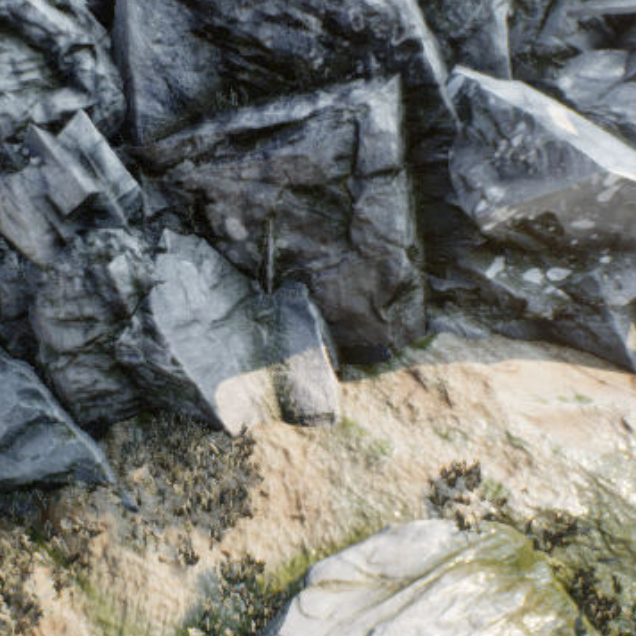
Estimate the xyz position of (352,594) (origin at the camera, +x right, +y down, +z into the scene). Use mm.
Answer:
(347, 3379, 7634)

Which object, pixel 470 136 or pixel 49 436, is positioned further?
pixel 470 136

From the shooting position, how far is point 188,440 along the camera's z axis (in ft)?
28.7

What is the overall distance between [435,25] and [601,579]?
891 cm

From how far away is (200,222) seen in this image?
930 cm

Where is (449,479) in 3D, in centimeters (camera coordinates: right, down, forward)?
(179, 228, 896)

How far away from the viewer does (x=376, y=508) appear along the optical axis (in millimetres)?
8654

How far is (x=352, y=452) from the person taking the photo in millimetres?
9195

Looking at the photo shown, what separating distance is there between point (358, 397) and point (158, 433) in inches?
133

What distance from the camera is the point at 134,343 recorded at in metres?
8.44

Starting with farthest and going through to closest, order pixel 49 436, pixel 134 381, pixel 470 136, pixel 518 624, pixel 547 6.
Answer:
pixel 547 6
pixel 470 136
pixel 134 381
pixel 49 436
pixel 518 624

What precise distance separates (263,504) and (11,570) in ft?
11.4

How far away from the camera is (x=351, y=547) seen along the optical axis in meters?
8.08

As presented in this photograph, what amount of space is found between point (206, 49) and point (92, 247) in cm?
383

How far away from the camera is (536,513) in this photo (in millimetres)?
8935

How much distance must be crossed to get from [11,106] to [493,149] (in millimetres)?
7762

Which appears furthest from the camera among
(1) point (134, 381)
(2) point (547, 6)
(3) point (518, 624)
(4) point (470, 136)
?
(2) point (547, 6)

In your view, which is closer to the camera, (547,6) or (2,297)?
(2,297)

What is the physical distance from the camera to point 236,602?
7608 millimetres

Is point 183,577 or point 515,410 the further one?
point 515,410

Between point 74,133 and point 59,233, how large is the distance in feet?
4.88

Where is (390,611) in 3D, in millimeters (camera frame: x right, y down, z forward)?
(771, 3449, 7419)

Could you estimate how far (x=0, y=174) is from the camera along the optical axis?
715cm
